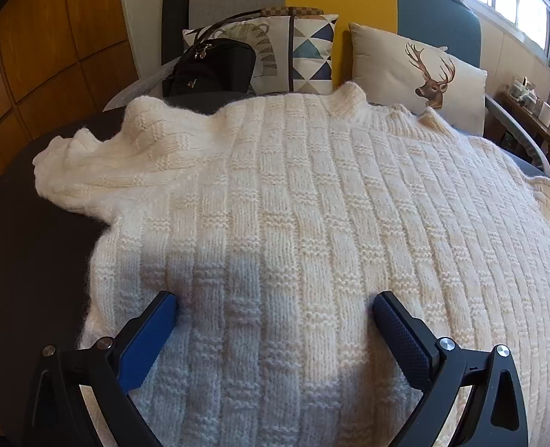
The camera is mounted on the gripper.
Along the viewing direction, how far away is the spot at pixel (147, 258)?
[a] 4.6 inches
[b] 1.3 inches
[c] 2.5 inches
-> [a] 4.6 inches
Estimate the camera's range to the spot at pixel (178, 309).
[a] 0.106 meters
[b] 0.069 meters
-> [a] 0.106 meters
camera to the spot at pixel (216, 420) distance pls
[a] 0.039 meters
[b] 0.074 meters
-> [b] 0.074 meters
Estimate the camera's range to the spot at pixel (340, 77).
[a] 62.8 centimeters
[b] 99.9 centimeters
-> [a] 62.8 centimeters
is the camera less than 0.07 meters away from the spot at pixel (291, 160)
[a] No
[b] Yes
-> [a] No
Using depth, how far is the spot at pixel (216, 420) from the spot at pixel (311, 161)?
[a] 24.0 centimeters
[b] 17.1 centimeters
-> [b] 17.1 centimeters
